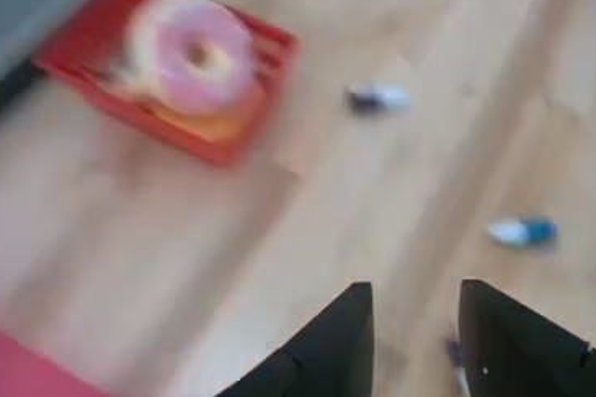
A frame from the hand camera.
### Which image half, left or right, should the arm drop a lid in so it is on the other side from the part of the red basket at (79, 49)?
right

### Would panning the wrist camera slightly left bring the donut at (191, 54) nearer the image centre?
yes

